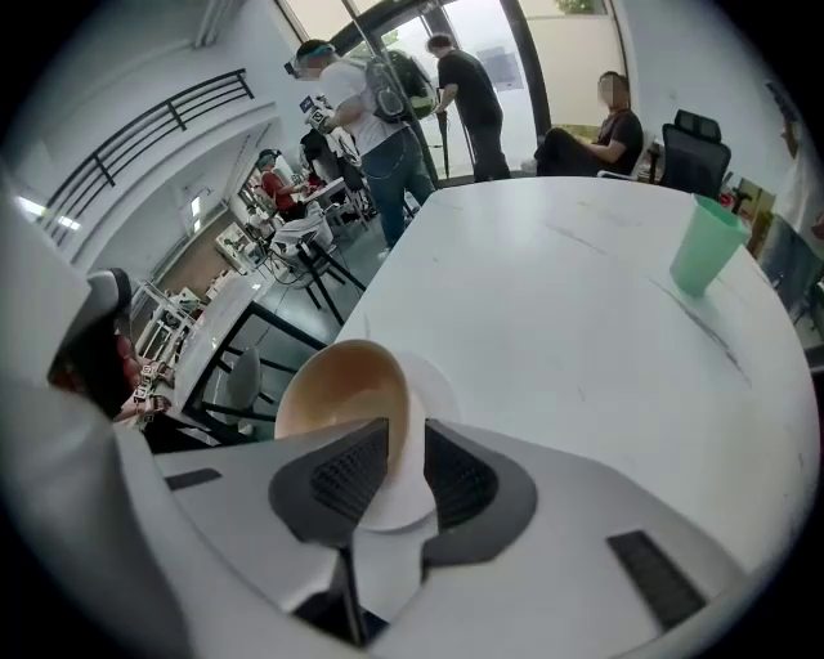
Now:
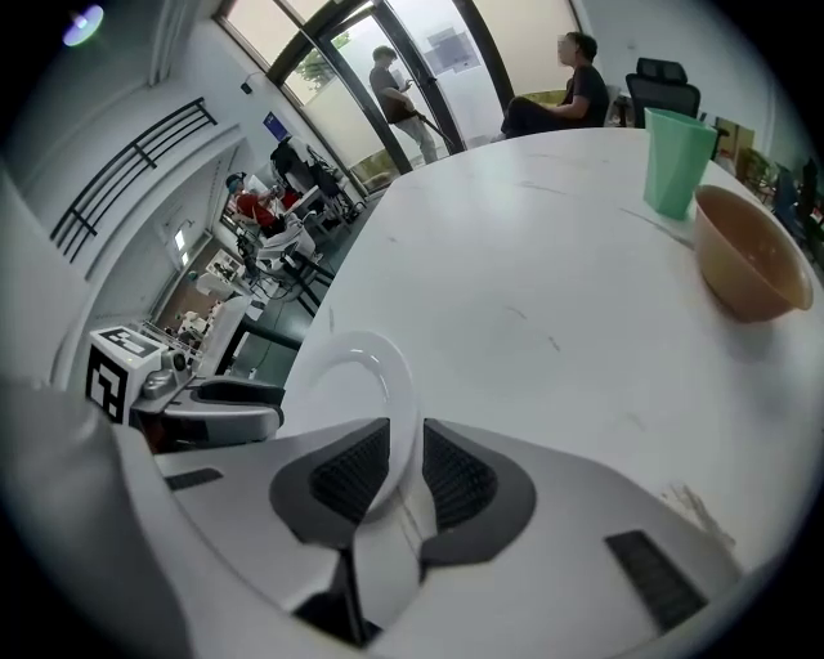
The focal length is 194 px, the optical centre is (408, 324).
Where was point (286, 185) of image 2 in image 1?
[311, 172]
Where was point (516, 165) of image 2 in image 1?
[555, 207]
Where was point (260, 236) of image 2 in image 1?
[276, 216]
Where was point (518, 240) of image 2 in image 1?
[552, 287]
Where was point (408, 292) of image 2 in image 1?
[448, 317]
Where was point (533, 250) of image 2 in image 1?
[565, 300]
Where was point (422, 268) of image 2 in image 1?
[462, 296]
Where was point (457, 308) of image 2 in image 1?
[495, 342]
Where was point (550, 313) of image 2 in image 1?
[573, 361]
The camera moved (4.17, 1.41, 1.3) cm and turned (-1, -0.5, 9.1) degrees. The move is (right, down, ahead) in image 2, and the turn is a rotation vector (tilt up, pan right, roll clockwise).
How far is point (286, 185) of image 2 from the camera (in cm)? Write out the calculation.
Match in image 1: (311, 172)
Lens distortion: too large to triangulate
Depth: about 235.7 cm
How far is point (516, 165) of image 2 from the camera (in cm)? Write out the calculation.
Match in image 1: (555, 207)
Lens distortion: too large to triangulate
Depth: about 23.2 cm
